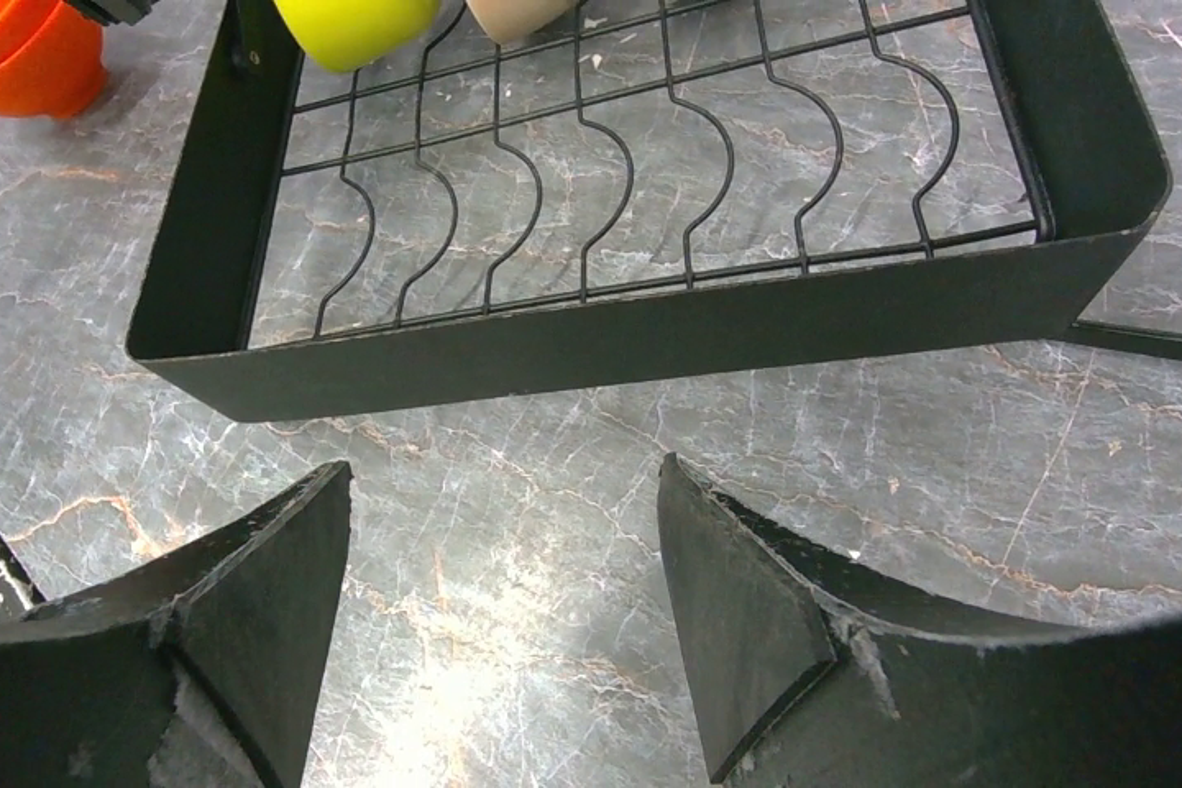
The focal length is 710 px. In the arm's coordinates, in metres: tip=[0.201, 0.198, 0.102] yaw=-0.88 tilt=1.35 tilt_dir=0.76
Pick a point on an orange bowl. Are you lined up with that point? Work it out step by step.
Orange bowl: pixel (46, 81)
Spot straight below the gripper: (594, 568)
Error right in the image ≈ -0.293 m
Error up in the image ≈ 0.288 m
Image right, in the arm's axes = (cos(yaw), sin(yaw)) = (cos(-0.88), sin(-0.88)) = (0.637, -0.771)
Image up, in the arm's axes = (-sin(yaw), cos(yaw)) = (0.771, 0.637)
Move = error right × image right + error up × image up = -0.293 × (0.637, -0.771) + 0.288 × (0.771, 0.637) = (0.035, 0.409) m
Goal = tip + move = (0.201, 0.198) + (0.035, 0.409) = (0.236, 0.607) m
Length of the move = √(0.035² + 0.409²) = 0.410 m
Lined up (within 0.02 m)? 0.410 ≥ 0.02, so no
